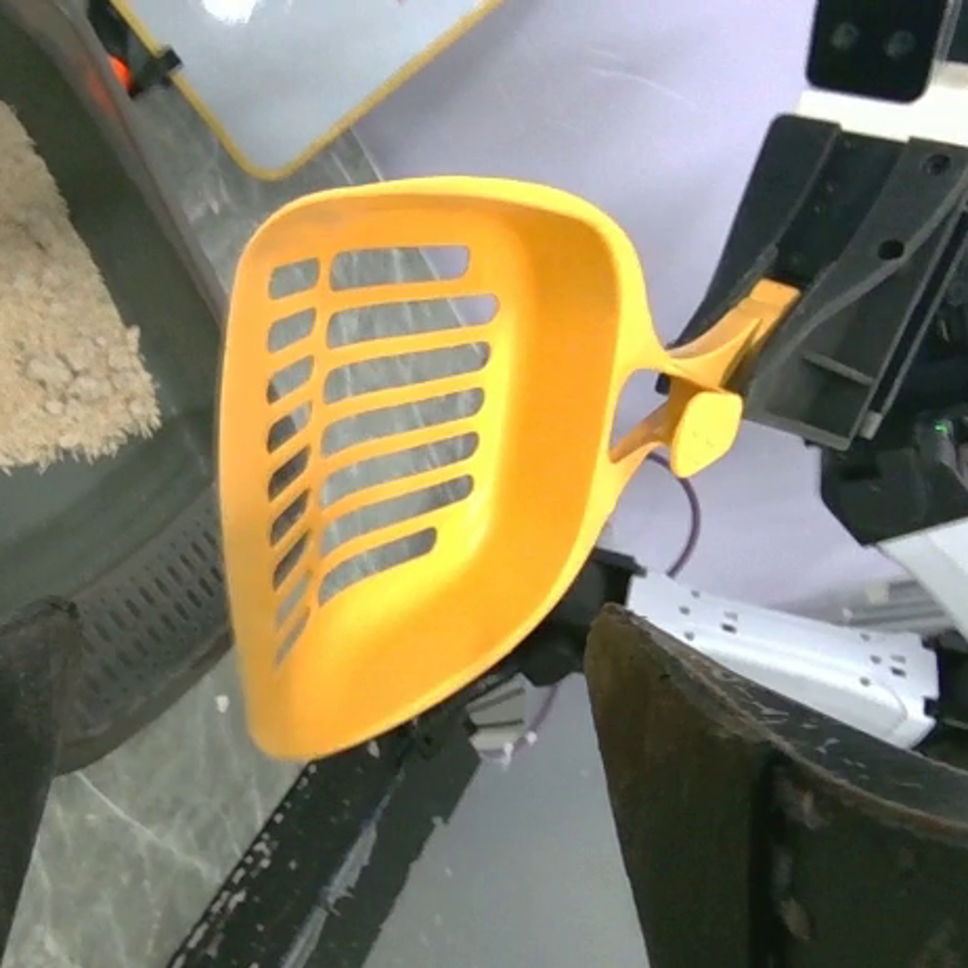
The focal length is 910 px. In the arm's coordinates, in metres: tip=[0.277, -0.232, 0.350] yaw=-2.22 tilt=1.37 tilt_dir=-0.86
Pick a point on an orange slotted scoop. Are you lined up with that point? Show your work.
Orange slotted scoop: pixel (424, 476)
Spot straight below the gripper: (291, 624)
Offset right in the picture ≈ 0.034 m
Offset up in the picture ≈ 0.038 m
Picture right, in the arm's axes = (cos(yaw), sin(yaw)) = (cos(-2.22), sin(-2.22)) = (-0.605, -0.797)
Picture up, in the arm's axes = (-sin(yaw), cos(yaw)) = (0.797, -0.605)
Move = offset right × picture right + offset up × picture up = 0.034 × (-0.605, -0.797) + 0.038 × (0.797, -0.605) = (0.010, -0.050) m
Target = tip + move = (0.277, -0.232) + (0.010, -0.050) = (0.287, -0.282) m
Distance to move = √(0.010² + (-0.050)²) = 0.051 m
Lined up (within 0.02 m)? 0.051 ≥ 0.02, so no
